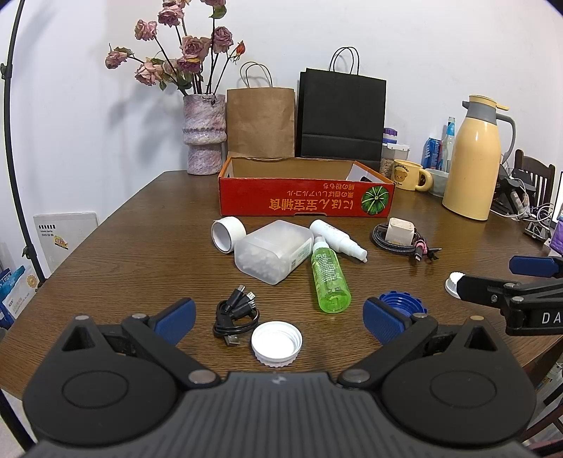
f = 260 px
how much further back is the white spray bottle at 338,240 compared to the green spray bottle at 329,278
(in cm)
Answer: 9.4
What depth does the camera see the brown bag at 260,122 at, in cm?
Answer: 72.6
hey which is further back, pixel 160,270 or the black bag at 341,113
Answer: black bag at 341,113
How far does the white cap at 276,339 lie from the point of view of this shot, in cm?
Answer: 20.3
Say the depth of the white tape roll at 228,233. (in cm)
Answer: 34.2
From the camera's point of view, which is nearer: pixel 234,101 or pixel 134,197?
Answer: pixel 134,197
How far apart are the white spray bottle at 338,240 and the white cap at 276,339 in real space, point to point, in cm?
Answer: 18.5
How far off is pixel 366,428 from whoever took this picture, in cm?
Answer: 4.0
